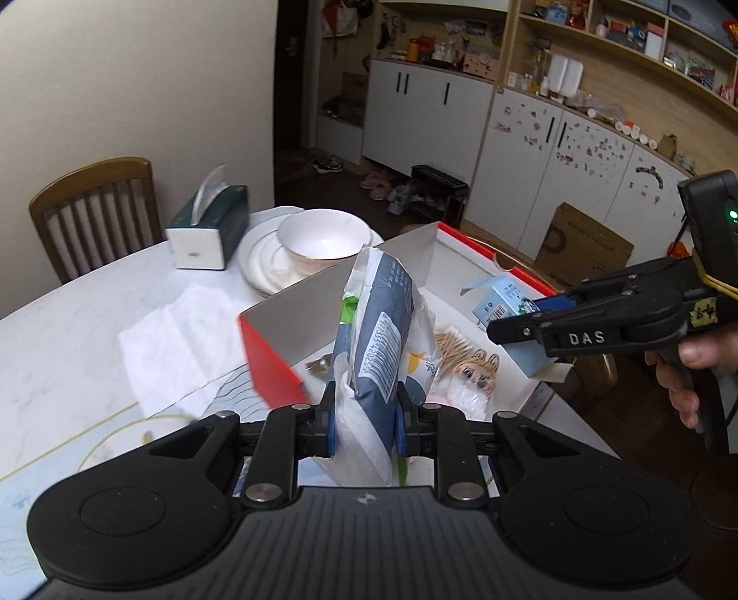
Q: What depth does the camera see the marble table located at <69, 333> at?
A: 35.3 cm.
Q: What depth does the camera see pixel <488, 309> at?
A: 24.4 cm.
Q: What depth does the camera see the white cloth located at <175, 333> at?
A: 37.7 cm.
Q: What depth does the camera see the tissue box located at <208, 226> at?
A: 43.0 cm.
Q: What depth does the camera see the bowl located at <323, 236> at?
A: 44.7 cm.
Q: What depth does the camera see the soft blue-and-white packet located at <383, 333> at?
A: 12.9 cm.
